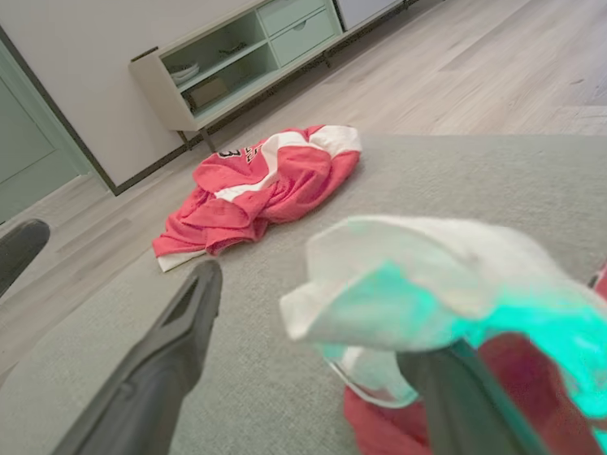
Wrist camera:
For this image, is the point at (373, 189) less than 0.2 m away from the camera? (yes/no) no
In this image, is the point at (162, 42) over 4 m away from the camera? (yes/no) no
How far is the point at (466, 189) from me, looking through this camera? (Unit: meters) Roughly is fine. 0.3 m
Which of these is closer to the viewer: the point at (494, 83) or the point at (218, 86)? the point at (494, 83)
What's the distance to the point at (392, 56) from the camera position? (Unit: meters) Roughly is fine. 2.1 m
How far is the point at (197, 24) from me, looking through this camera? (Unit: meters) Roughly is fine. 2.1 m
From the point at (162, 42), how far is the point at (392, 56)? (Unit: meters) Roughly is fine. 1.2 m
